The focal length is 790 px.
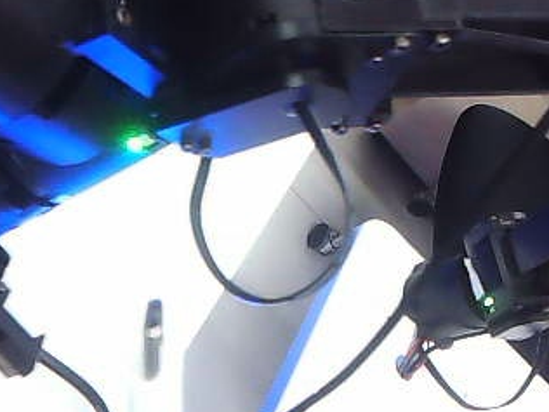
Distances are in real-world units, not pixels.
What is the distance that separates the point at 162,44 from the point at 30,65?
0.130ft

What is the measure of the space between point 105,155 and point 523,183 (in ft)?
4.223

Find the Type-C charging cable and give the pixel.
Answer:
[152,409]

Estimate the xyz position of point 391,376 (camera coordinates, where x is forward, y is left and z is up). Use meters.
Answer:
(0.625, -0.089, -0.129)

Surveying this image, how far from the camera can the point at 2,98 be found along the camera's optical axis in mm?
201

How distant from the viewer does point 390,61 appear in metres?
0.223

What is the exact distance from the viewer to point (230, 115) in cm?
22.8

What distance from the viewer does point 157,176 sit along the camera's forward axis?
523 millimetres

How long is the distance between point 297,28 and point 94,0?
0.177ft

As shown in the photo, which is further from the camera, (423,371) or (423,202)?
(423,202)

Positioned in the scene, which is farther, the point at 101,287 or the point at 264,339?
the point at 264,339

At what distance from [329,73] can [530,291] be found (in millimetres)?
385

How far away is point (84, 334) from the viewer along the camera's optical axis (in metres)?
0.451

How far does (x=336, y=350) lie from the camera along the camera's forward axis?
598mm

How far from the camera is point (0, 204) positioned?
10.04 inches

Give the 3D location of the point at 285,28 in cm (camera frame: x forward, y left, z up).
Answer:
(20.8, -0.3, 4.7)

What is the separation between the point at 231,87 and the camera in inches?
8.77

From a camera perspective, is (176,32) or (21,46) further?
(176,32)
